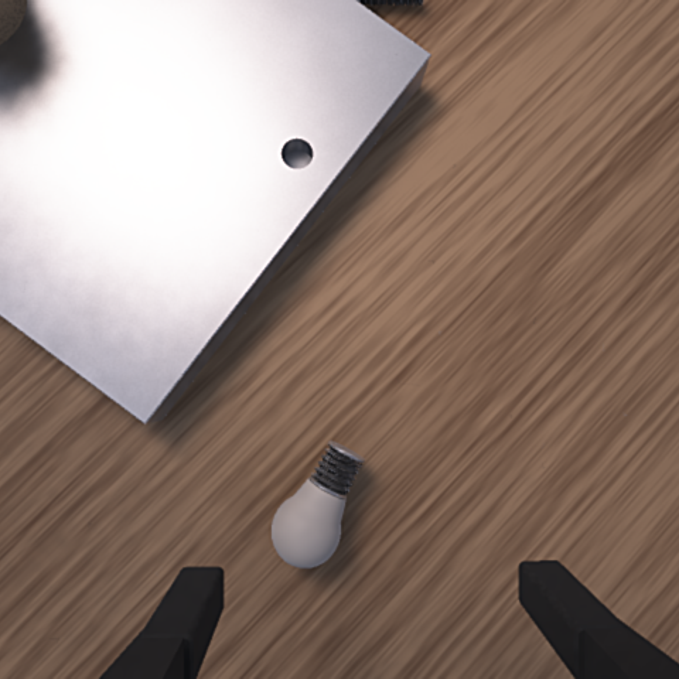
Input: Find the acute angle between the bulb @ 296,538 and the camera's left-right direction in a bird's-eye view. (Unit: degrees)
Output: 62
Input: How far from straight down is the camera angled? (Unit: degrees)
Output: 6
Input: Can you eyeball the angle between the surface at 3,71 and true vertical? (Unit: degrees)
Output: 90
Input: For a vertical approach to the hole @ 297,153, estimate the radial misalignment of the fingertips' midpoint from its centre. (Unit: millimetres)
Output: 138
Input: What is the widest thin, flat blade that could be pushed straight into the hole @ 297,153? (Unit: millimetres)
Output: 13
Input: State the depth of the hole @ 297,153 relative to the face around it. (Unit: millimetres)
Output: 10
